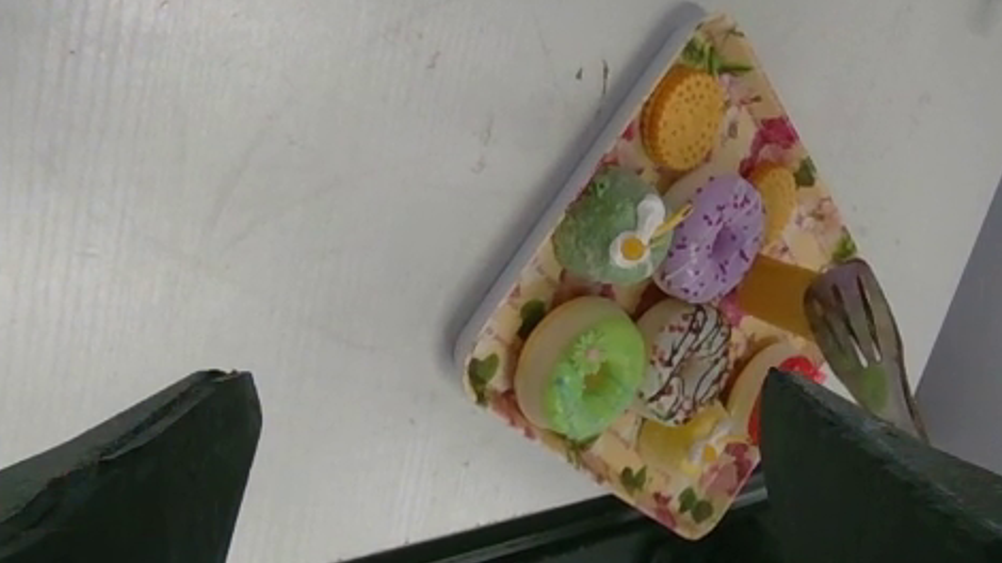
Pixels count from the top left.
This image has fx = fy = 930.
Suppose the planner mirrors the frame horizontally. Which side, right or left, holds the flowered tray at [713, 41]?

Left

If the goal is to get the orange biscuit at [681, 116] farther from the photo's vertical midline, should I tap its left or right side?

Left

